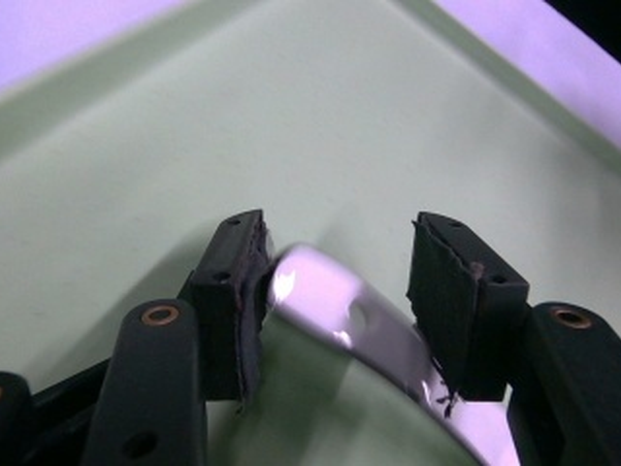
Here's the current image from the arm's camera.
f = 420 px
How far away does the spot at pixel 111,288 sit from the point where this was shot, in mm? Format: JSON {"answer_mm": 92}
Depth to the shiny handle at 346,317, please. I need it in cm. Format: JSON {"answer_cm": 9.1}
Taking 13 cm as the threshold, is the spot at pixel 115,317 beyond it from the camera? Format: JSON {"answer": false}
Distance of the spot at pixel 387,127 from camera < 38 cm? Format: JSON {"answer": true}
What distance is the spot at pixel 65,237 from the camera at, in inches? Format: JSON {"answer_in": 3.7}
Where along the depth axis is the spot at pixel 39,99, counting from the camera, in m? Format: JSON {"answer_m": 0.099}
